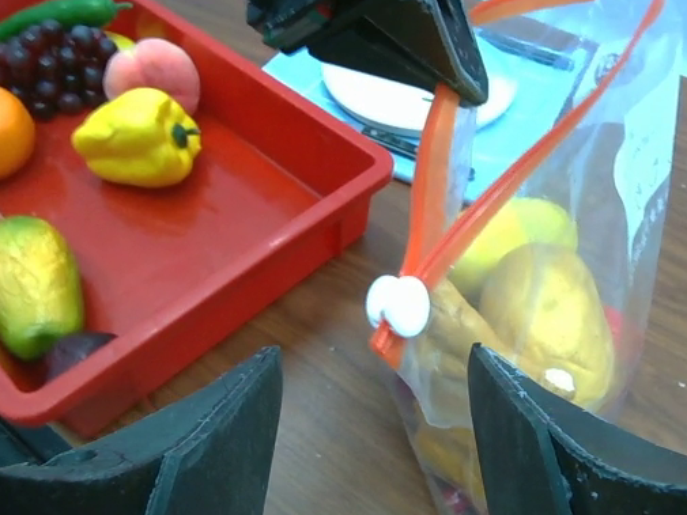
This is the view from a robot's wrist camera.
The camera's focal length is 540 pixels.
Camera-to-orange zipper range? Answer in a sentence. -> The depth is 19 centimetres.
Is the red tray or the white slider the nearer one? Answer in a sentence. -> The white slider is closer to the camera.
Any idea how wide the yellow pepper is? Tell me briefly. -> Roughly 9 centimetres.
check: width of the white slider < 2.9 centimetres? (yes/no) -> Yes
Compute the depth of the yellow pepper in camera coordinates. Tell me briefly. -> Around 41 centimetres.
